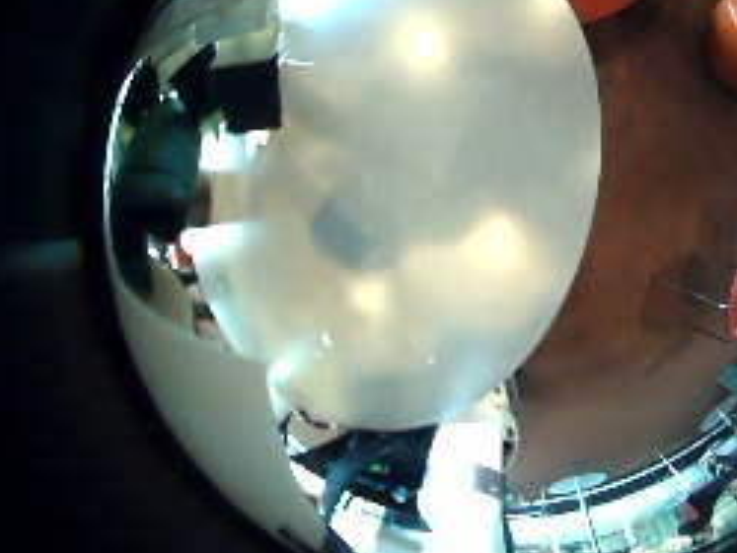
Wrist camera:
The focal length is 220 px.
Checking: how far is point (401, 34) from point (682, 199)? Measure in cm. Return JSON.
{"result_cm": 131.2}

What's the distance from my viewpoint to point (575, 51)? Measure in cm. Return JSON.
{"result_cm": 6.2}

Judging from the image, how far is point (483, 119) from point (549, 362)? Measure in cm. Return JSON.
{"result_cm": 127.6}

I need to know which is nearer the camera, point (549, 362) or point (401, 34). Return JSON.
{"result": "point (401, 34)"}

what depth is point (483, 119) at
Measure in cm. Return JSON.
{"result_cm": 13.3}

For this image, determine the depth of point (374, 187). Measure in cm. Return JSON.
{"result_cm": 20.8}

